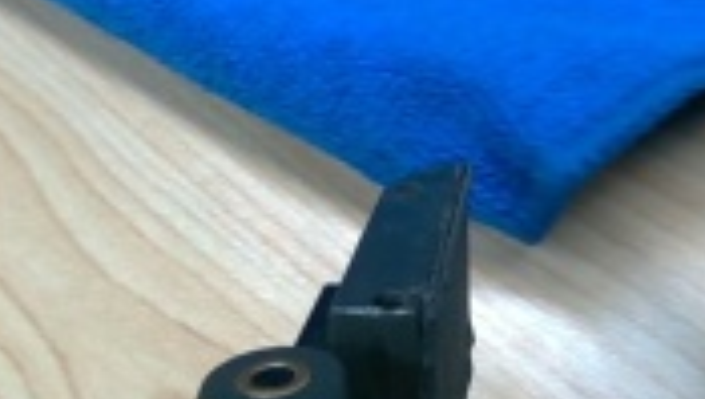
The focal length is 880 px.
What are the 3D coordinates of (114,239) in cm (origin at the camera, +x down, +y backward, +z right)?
(0.7, -15.7, -3.8)

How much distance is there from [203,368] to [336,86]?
0.164 feet

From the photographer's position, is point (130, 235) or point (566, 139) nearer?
point (566, 139)

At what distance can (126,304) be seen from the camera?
15.0cm

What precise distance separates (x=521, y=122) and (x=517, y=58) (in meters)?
0.018

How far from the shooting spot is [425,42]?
0.492ft

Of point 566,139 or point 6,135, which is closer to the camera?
point 566,139

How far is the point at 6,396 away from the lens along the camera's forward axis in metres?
0.148

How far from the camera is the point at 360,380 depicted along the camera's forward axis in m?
0.074

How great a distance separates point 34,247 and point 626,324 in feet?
0.327

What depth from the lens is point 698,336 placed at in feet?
0.392

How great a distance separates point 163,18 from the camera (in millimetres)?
169

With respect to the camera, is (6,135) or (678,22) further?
(6,135)

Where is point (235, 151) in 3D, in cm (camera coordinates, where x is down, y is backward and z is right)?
(-0.9, -16.0, -1.9)

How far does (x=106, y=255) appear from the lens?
6.13 inches

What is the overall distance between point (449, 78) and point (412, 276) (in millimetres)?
67

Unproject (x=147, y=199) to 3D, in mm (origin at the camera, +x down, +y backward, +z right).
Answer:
(0, -159, -34)

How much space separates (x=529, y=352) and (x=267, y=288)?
1.70 inches

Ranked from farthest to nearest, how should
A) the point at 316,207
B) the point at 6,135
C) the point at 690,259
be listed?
1. the point at 6,135
2. the point at 316,207
3. the point at 690,259

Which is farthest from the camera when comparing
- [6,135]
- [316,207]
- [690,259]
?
[6,135]

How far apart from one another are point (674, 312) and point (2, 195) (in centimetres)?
11.8

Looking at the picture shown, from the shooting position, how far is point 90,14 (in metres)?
0.180

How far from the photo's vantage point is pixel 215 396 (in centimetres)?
6.9
